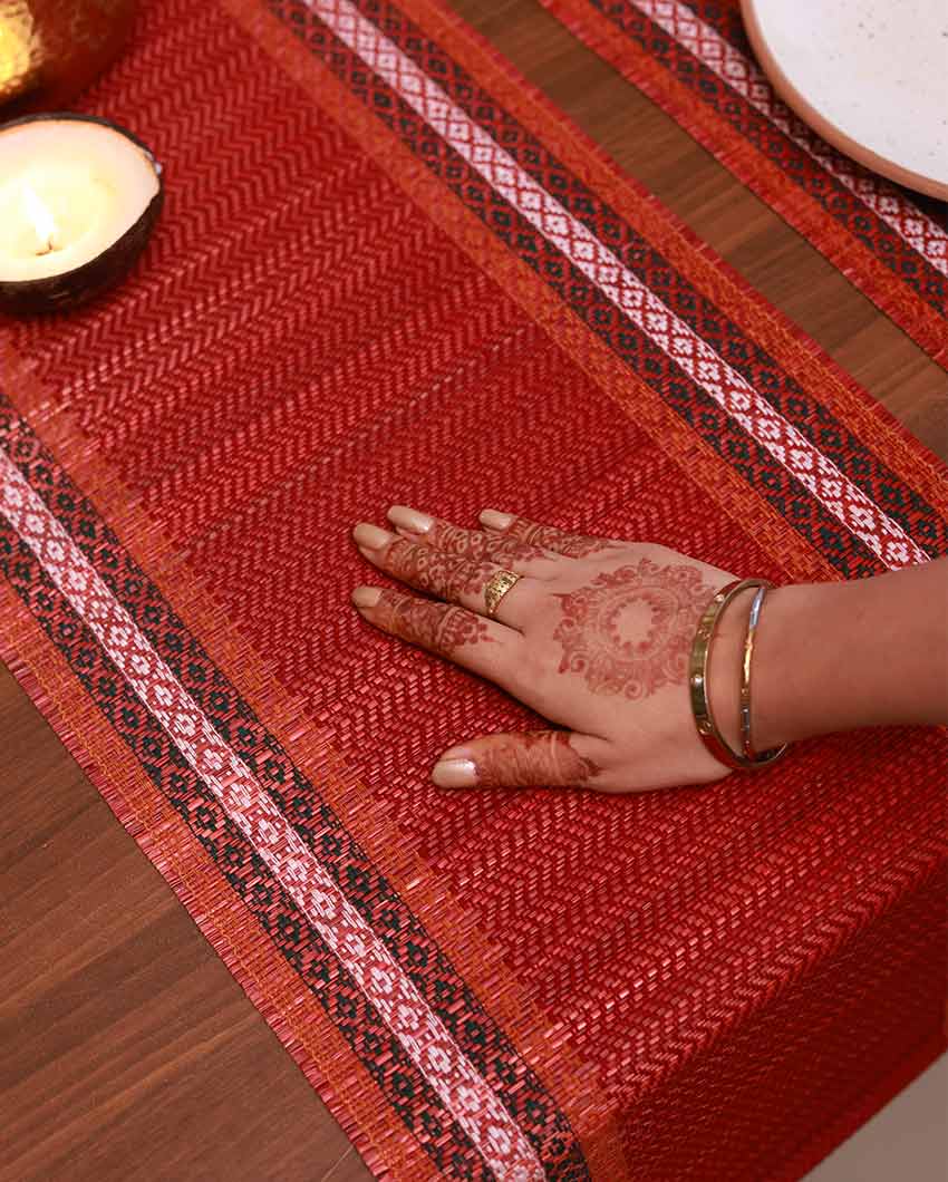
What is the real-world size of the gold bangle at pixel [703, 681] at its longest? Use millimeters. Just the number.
65

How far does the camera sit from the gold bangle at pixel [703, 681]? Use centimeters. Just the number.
73.1

